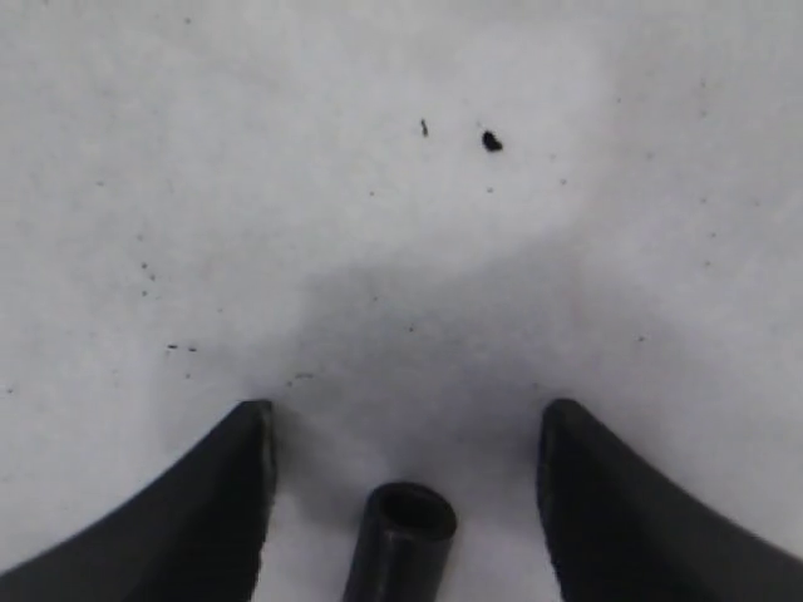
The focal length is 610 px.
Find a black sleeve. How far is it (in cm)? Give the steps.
Position in the image: (404, 541)
Edges: (357, 537), (447, 559)
Size in the image = √((447 - 357)² + (559 - 537)²) = 93 px
Real size ≈ 1.7 cm
Depth = focal length · real size / size in the image = 610 · 1.7 / 93 = 11.2 cm
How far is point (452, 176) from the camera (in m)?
0.12
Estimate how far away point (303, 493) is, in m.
0.13
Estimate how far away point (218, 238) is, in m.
0.12
